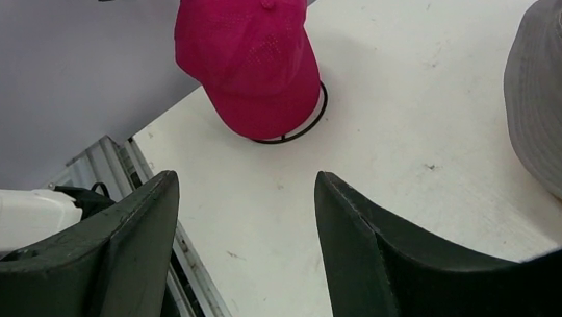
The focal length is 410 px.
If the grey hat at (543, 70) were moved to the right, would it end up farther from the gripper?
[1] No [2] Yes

[2]

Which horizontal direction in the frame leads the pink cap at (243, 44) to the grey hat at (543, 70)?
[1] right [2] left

[1]

